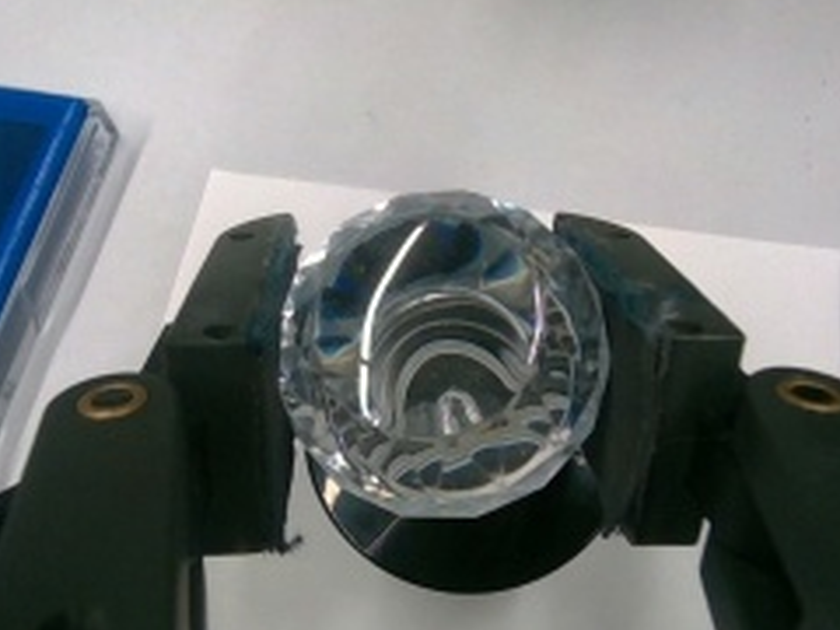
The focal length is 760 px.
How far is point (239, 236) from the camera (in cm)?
10.9
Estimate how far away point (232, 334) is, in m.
0.083
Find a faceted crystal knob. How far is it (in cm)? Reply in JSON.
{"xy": [442, 337], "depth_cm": 10.1}
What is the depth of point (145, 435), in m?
0.072
